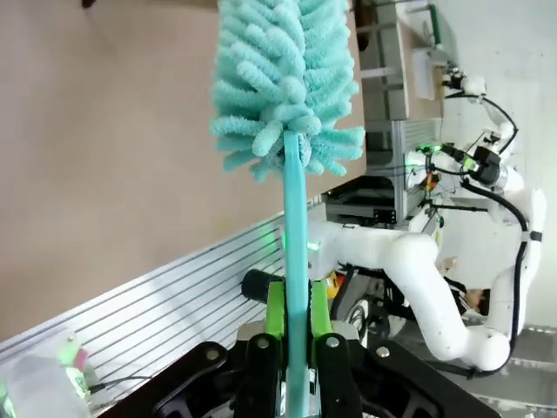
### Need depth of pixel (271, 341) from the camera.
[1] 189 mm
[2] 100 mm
[2]

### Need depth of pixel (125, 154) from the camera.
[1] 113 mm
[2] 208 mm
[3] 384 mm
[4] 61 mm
[3]

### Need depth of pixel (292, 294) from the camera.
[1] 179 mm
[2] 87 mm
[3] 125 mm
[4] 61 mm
[3]

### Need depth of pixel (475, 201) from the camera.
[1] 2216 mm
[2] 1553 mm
[1]

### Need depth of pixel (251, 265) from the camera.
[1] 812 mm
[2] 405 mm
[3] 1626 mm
[1]

